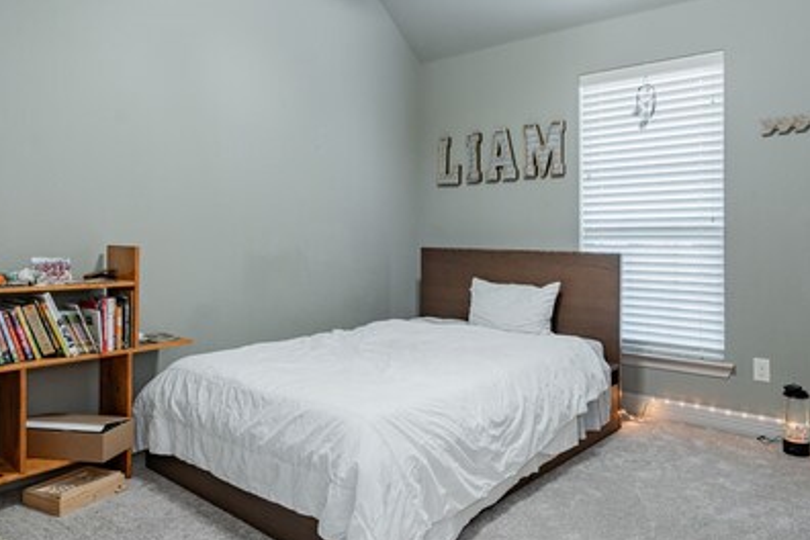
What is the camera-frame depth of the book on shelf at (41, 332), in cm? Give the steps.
Opposite edges: (28, 304), (56, 356)
True size parallel to the image plane ≈ 24.5 cm
Size in the image = √((56 − 28)² + (356 − 304)²) = 59 px
Focal length ≈ 610 px
Depth = focal length × true size ÷ size in the image = 610 × 24.5 ÷ 59 = 253.3 cm
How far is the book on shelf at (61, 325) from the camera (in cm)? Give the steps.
Opposite edges: (44, 293), (74, 355)
True size parallel to the image plane ≈ 29.1 cm
Size in the image = √((74 − 44)² + (355 − 293)²) = 69 px
Depth = focal length × true size ÷ size in the image = 610 × 29.1 ÷ 69 = 257.3 cm
